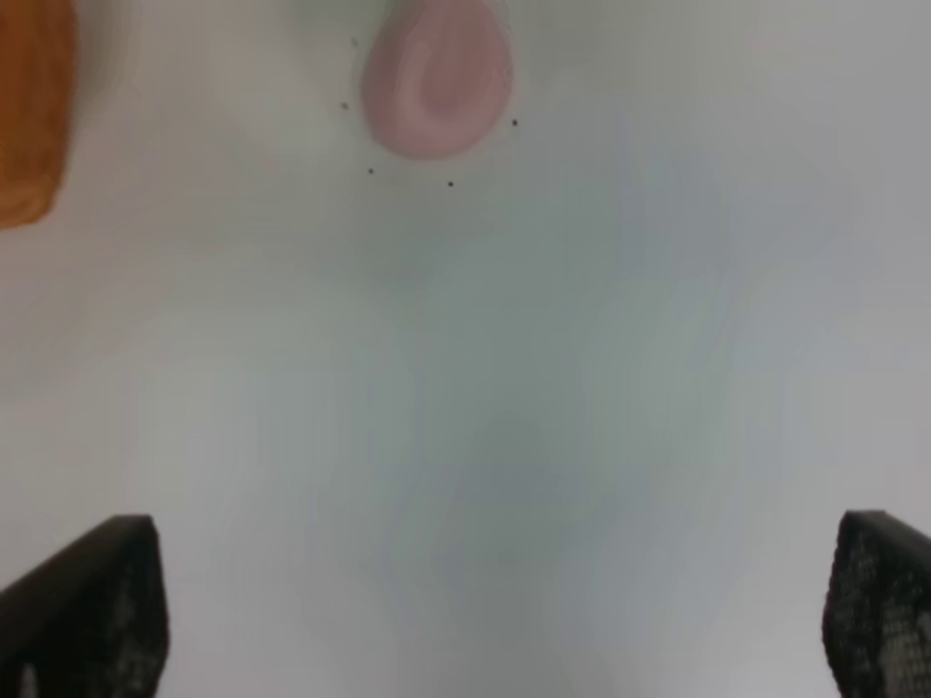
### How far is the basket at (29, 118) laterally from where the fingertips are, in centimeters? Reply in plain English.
The arm's lateral step to align the jaws with the basket at (29, 118) is 15.7 centimeters to the left.

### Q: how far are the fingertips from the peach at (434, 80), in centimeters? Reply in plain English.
The separation between the fingertips and the peach at (434, 80) measures 28.1 centimeters.

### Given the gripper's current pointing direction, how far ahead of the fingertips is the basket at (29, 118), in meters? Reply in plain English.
The approach depth from the fingertips to the basket at (29, 118) is about 0.243 meters.

